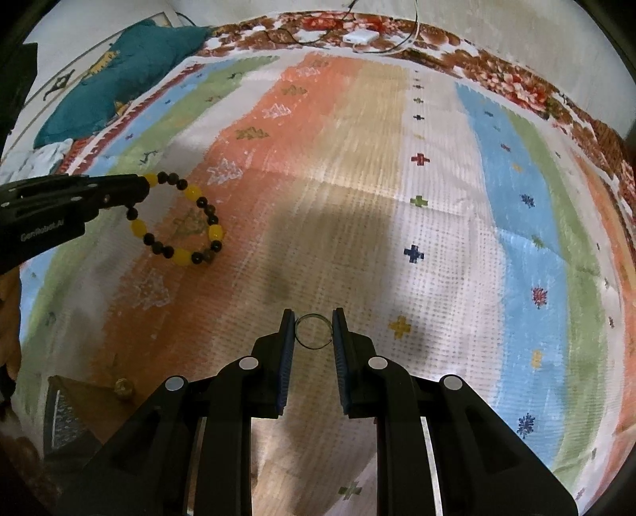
Compute the depth of the surface at (482, 114) in camera coordinates. Round it.
around 30 centimetres
Where along the depth axis is the striped mat seen at (437, 222), counting from the camera? Round it.
around 19 centimetres
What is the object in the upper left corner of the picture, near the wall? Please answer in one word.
Pillow
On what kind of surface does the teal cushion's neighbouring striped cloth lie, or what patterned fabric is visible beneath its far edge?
A red, brown and white floral-patterned fabric is visible beneath the far edge of the striped cloth.
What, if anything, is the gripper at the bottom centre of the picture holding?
The gripper is holding a small metallic ring between the tips of its jaws.
